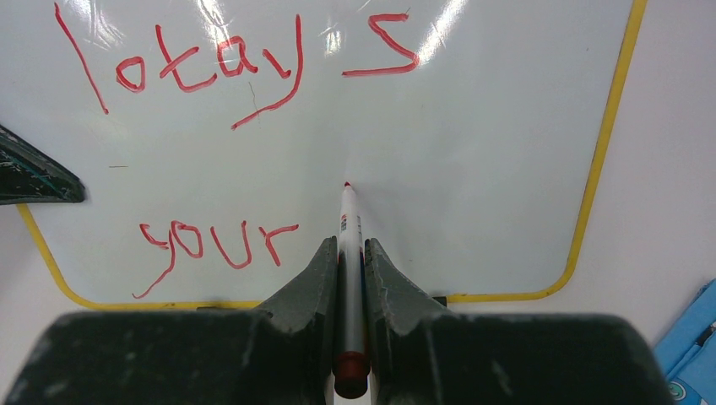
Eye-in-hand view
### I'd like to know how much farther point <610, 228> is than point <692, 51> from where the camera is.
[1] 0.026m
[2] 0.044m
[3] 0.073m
[2] 0.044m

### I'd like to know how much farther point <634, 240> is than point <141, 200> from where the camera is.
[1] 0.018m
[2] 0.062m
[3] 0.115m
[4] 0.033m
[2] 0.062m

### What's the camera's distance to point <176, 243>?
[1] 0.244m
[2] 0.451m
[1] 0.244m

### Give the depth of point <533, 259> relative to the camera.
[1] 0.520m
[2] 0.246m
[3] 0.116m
[2] 0.246m

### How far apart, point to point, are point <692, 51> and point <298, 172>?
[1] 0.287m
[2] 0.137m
[1] 0.287m

